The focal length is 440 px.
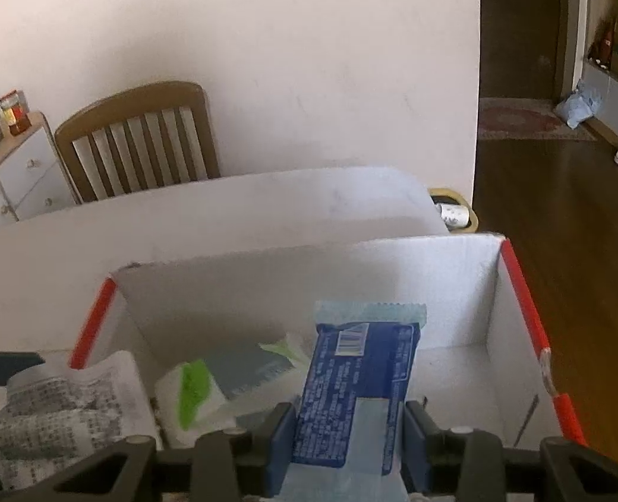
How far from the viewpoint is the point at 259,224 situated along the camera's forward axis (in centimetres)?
48.9

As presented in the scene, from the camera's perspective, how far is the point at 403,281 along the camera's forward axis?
0.936 feet

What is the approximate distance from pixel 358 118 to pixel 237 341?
925 millimetres

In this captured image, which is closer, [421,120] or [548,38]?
[421,120]

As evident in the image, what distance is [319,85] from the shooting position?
106.9 cm

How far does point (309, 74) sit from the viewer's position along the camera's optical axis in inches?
41.36

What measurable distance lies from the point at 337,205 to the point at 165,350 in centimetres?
25.7

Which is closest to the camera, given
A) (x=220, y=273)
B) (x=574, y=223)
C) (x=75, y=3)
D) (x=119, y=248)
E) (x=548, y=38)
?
(x=220, y=273)

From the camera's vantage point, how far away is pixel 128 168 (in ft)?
3.71

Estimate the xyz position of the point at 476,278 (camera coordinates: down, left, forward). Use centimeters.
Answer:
(1.7, -11.1, 28.2)

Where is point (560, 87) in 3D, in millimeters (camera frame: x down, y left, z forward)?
(-994, -1385, 2143)

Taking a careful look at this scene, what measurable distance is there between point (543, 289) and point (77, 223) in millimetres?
1236

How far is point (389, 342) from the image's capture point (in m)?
0.14

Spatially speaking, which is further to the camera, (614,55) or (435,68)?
(614,55)

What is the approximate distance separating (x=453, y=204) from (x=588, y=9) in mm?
1640

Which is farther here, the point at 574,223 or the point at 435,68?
the point at 574,223

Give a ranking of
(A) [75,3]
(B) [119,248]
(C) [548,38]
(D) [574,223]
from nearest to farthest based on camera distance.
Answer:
(B) [119,248]
(A) [75,3]
(D) [574,223]
(C) [548,38]

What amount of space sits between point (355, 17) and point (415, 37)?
0.505ft

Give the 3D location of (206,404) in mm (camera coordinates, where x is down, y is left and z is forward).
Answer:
(80, 56, 225)

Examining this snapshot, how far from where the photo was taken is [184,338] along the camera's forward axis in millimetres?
315

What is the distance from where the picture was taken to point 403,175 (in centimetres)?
53.5

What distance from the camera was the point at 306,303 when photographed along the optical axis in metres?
0.30

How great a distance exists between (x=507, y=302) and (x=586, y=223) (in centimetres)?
150.8
